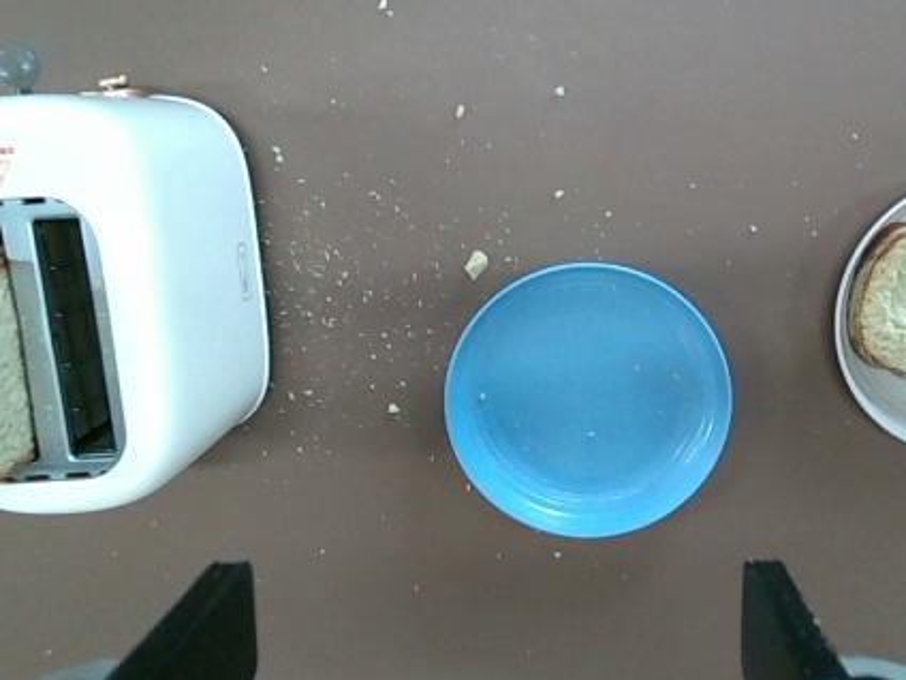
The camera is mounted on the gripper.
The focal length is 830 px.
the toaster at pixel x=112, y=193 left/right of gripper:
Left
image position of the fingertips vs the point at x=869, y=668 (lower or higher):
Higher
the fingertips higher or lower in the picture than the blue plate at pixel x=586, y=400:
Lower
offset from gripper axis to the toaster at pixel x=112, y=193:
Left 21.1 centimeters, up 7.6 centimeters
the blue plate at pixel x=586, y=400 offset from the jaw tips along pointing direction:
41.9 centimeters
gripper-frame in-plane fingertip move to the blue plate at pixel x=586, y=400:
Right 3.3 centimeters, down 7.0 centimeters
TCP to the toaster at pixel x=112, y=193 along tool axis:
25.4 centimeters
